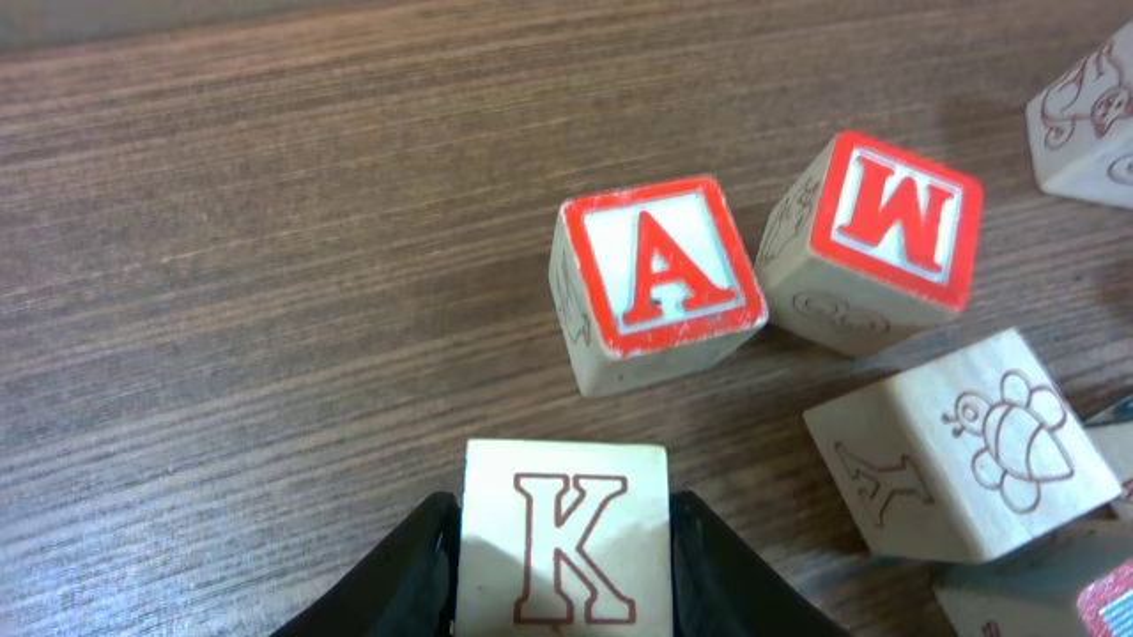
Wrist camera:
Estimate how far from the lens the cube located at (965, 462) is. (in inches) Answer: It's roughly 3.6 in from the lens.
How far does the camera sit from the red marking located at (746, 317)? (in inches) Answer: Depth: 3.7 in.
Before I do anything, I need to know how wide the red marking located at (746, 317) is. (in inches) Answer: I'd estimate 1.1 in.
